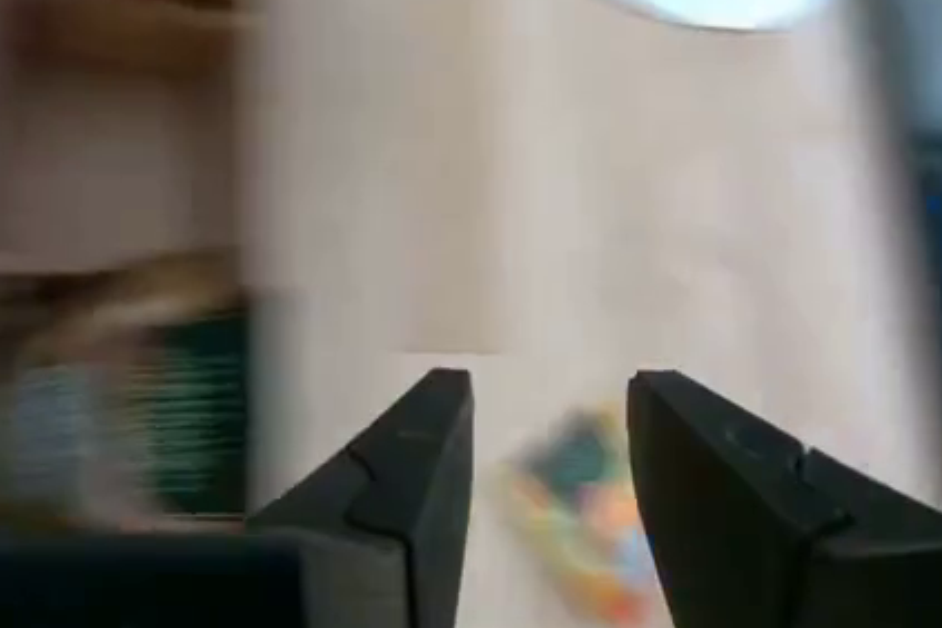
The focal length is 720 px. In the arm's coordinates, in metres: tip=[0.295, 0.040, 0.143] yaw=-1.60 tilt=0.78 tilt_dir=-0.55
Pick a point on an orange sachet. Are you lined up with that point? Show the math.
Orange sachet: pixel (580, 504)
Spot straight below the gripper: (307, 435)
Offset right in the picture ≈ 0.111 m
Offset up in the picture ≈ -0.024 m
Picture right, in the arm's axes = (cos(yaw), sin(yaw)) = (cos(-1.60), sin(-1.60)) = (-0.029, -1.000)
Picture up, in the arm's axes = (-sin(yaw), cos(yaw)) = (1.000, -0.029)
Move = offset right * picture right + offset up * picture up = 0.111 * (-0.029, -1.000) + (-0.024) * (1.000, -0.029) = (-0.027, -0.110) m
Goal = tip + move = (0.295, 0.040) + (-0.027, -0.110) = (0.268, -0.070) m
Length of the move = sqrt((-0.027)^2 + (-0.110)^2) = 0.113 m
Lined up (within 0.02 m)? 0.113 >= 0.02, so no
